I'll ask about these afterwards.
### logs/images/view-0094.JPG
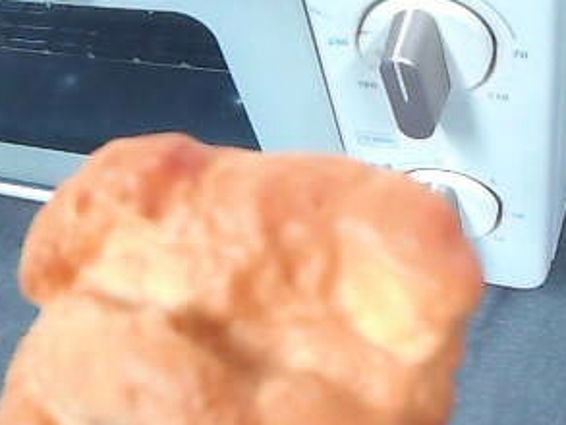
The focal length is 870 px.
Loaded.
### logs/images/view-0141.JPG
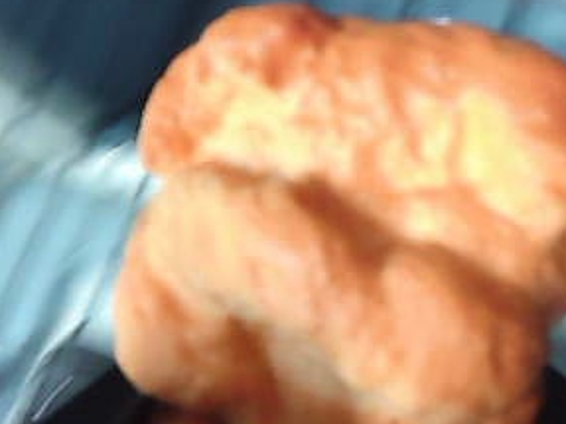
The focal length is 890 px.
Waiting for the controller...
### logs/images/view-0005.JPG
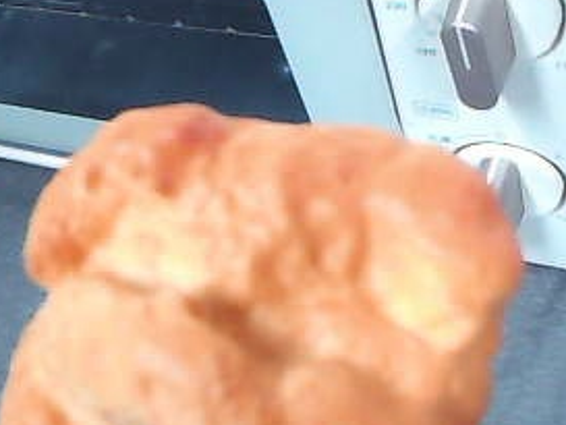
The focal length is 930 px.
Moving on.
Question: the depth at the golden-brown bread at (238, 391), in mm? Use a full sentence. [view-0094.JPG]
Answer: The z-distance from the camera to the golden-brown bread at (238, 391) is 80 mm.

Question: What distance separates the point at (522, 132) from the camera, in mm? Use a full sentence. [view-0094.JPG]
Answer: The depth of the point at (522, 132) is 256 mm.

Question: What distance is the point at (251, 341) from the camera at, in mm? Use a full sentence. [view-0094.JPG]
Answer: The depth of the point at (251, 341) is 85 mm.

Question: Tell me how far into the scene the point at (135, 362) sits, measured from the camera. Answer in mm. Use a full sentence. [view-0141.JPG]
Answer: The camera sees the point at (135, 362) at a depth of 91 mm.

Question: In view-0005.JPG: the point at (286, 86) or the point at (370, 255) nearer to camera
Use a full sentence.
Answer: Between the point at (286, 86) and the point at (370, 255), the one more in the foreground is the point at (370, 255).

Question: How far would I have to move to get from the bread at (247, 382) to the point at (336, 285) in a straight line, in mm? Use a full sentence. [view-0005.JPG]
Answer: The distance of the bread at (247, 382) from the point at (336, 285) is about 13 mm.

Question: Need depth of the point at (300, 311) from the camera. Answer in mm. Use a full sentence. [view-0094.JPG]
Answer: Along the camera's viewing axis, the point at (300, 311) is 86 mm out.

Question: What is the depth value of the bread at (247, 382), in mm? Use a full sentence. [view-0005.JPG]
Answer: Relative to the camera, the bread at (247, 382) sits at a depth of 79 mm.

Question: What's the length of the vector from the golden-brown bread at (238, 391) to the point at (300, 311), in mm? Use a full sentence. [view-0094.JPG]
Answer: Between the golden-brown bread at (238, 391) and the point at (300, 311), the distance is 11 mm.

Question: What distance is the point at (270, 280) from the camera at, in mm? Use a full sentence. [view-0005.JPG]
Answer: The z-distance from the camera to the point at (270, 280) is 85 mm.

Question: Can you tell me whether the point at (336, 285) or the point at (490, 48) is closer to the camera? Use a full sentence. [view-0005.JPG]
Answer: Out of the point at (336, 285) and the point at (490, 48), closest to the camera is the point at (336, 285).

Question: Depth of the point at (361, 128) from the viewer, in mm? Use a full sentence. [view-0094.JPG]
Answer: The point at (361, 128) is at a depth of 280 mm.

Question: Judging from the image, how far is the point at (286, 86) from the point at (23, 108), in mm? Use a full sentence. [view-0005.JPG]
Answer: A string stretched from the point at (286, 86) to the point at (23, 108) would measure 140 mm.

